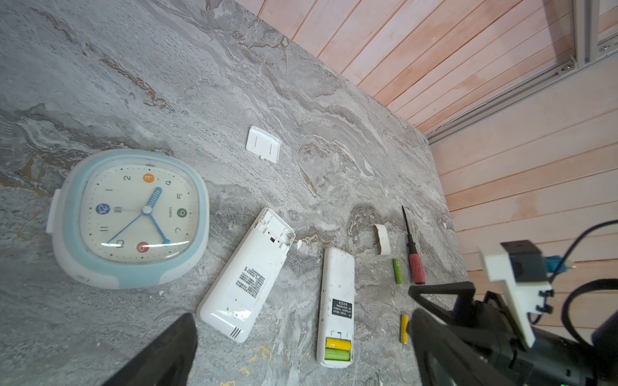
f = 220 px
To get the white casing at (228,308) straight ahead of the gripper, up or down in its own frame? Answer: down
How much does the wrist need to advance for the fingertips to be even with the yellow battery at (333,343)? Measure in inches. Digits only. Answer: 3.9
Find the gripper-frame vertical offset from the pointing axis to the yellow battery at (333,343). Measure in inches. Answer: down: 7.0
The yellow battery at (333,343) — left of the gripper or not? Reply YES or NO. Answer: NO
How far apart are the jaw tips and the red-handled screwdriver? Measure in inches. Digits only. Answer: 16.5
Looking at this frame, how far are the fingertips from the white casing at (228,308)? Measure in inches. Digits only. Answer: 5.3
